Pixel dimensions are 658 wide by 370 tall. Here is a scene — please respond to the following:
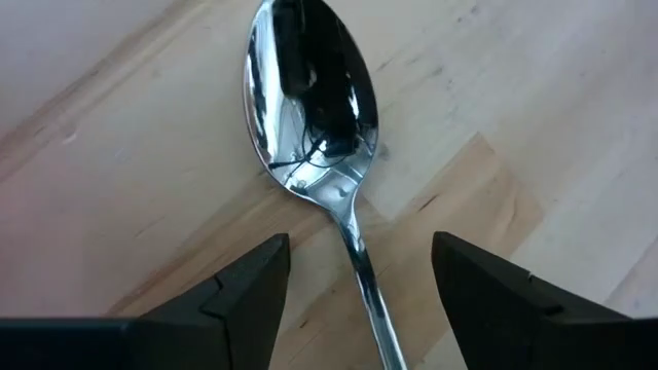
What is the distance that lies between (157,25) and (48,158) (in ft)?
0.162

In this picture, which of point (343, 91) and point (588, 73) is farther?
point (588, 73)

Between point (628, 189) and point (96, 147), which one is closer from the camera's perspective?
point (96, 147)

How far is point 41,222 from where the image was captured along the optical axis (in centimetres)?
9.3

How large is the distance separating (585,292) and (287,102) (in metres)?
0.133

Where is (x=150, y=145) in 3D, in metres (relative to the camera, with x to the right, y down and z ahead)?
(-0.054, -0.013, 0.098)

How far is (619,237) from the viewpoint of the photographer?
131 millimetres

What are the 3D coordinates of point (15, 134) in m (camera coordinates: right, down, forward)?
(-0.088, -0.015, 0.091)

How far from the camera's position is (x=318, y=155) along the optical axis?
0.101 m

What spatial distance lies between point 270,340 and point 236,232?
1.34 inches

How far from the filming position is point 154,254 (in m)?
0.099

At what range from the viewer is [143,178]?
0.098 m

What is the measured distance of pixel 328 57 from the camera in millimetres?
99

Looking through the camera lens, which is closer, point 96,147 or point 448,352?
point 96,147

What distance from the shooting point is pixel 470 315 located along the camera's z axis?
83 millimetres

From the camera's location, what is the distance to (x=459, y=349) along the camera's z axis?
0.118 m

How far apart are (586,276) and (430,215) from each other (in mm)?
71
